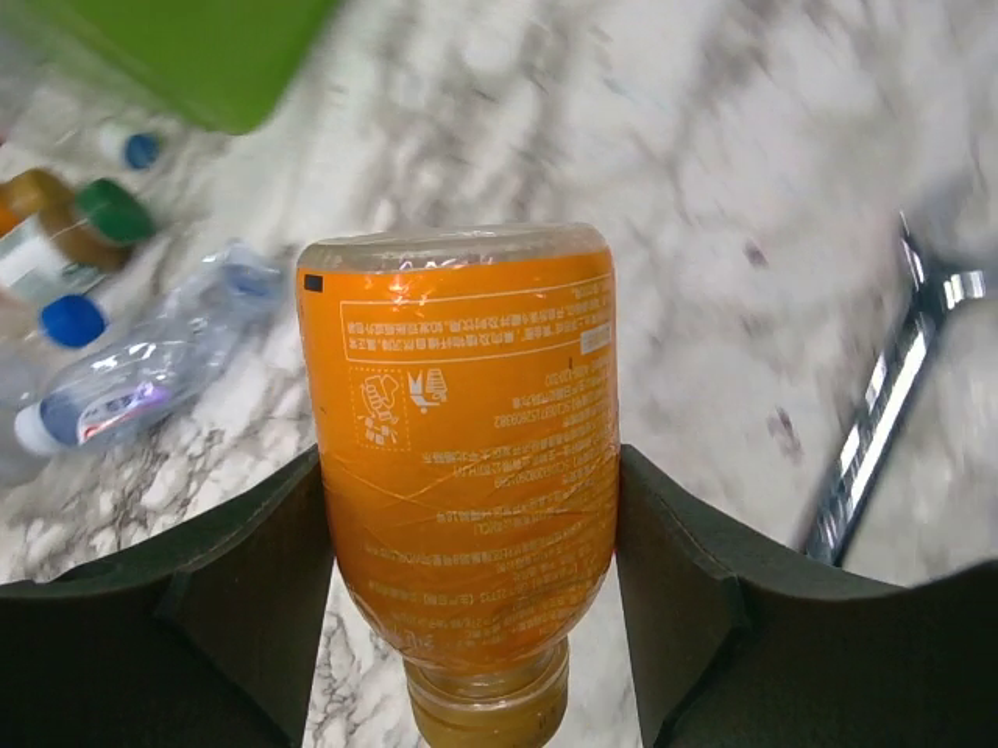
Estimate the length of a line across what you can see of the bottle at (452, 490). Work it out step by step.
True size ≈ 5.7 cm
Opposite edges: (326, 497), (615, 481)
Size in pixels = √((615 − 326)² + (497 − 481)²) = 289 px
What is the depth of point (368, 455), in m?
0.105
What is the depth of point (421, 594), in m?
0.111
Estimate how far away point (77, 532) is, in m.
0.378
